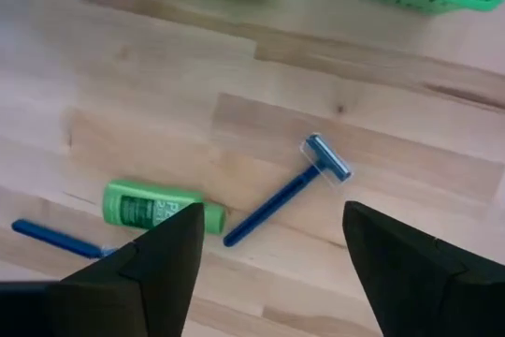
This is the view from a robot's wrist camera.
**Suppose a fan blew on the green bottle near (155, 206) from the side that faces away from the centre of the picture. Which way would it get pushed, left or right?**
right

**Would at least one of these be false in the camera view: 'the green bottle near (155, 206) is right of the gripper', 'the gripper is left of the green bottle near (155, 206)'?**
yes

